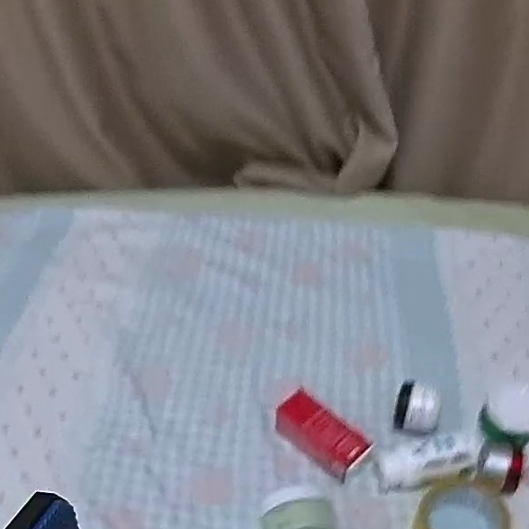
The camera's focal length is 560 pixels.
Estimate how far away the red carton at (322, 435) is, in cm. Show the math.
Real span ~ 10.7 cm
Endpoints: (281, 402), (360, 465)
Span in the image = sqrt((360 - 281)**2 + (465 - 402)**2) = 101 px
Depth = focal length * real span / span in the image = 560 * 10.7 / 101 = 59.3 cm
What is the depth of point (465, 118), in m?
0.88
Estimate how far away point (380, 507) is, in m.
0.55
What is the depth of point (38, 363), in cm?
64.7
